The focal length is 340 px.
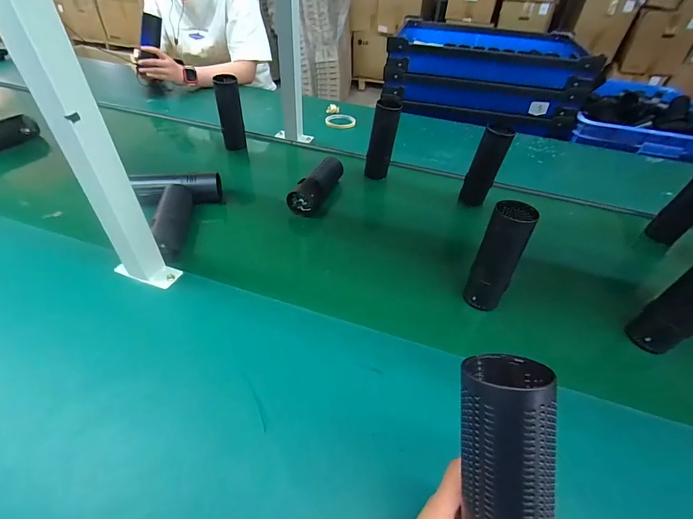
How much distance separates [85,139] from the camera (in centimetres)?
37.6

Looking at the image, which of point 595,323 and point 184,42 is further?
point 184,42

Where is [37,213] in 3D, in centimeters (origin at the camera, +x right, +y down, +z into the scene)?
(-57.5, -8.5, 63.6)

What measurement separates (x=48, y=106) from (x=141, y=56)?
0.877 metres

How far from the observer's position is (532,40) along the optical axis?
1232mm

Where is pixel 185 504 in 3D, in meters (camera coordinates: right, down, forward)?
(-0.157, 0.238, 0.333)

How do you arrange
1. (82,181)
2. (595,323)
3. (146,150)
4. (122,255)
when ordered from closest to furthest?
1. (82,181)
2. (122,255)
3. (595,323)
4. (146,150)

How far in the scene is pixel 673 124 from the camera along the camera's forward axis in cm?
103.4

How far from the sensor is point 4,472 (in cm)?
33.7

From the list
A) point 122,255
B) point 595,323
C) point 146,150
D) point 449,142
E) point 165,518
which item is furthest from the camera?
point 146,150

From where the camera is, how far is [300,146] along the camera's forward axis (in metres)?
0.901

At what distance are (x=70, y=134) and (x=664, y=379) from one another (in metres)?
1.090

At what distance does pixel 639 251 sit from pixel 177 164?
136.9cm

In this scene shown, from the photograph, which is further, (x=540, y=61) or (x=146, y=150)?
(x=146, y=150)

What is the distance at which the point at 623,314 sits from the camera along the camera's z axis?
0.500 m

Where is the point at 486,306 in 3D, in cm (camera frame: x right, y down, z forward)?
(21.1, 7.1, 51.6)

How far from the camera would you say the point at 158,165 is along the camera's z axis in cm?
118.3

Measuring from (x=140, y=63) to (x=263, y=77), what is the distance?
1.538 ft

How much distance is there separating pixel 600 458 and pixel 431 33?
1453mm

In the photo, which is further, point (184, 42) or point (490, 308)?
point (184, 42)

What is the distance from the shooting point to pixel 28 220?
0.625 m

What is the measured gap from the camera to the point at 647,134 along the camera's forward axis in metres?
0.945

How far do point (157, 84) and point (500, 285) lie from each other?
4.024 ft
